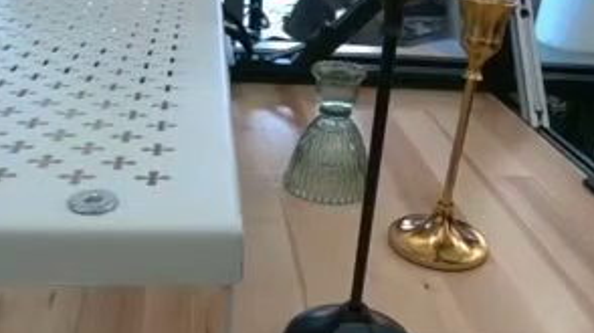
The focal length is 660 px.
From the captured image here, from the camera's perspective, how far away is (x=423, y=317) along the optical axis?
0.384 meters

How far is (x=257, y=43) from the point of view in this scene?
899 mm

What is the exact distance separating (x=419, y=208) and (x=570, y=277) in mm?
128

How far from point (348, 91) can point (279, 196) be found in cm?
9.8

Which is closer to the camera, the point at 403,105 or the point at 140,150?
the point at 140,150

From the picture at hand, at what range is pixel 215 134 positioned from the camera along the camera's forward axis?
0.590ft

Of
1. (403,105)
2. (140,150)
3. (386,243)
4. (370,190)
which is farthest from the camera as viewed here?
(403,105)

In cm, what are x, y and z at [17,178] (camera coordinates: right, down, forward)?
(-6.3, 0.3, 14.9)

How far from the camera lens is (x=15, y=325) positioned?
34.7 cm

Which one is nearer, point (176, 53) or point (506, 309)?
point (176, 53)

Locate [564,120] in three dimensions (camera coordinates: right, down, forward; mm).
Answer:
(358, -61, 877)

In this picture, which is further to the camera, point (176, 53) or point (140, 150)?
point (176, 53)

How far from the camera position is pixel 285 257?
1.429ft

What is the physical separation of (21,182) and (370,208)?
0.178 m

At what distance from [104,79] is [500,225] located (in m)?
0.376

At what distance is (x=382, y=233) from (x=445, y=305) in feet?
0.300

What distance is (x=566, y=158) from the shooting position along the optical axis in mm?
649

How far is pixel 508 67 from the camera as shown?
82.5 cm

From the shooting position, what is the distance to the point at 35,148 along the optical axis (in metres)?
0.163

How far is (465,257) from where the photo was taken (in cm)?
44.2

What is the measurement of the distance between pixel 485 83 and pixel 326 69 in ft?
1.381

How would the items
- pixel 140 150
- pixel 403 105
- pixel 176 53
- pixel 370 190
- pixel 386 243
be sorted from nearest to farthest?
1. pixel 140 150
2. pixel 176 53
3. pixel 370 190
4. pixel 386 243
5. pixel 403 105

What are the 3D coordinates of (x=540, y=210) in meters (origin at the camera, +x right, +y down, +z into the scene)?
(0.201, 0.037, 0.535)
